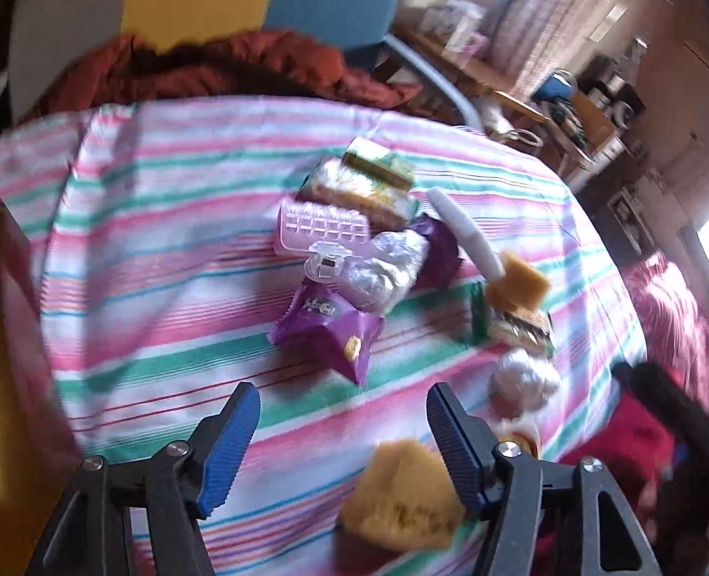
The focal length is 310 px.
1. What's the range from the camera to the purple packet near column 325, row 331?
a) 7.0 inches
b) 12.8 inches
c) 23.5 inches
a
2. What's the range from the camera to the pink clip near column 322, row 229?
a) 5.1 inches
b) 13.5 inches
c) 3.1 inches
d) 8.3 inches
d
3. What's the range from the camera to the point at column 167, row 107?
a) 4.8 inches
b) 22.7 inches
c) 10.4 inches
c
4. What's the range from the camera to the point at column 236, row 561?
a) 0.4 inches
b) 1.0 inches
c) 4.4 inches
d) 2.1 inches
c
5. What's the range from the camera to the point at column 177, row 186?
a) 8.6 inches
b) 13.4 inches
a
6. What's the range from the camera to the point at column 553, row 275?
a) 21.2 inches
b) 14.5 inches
b
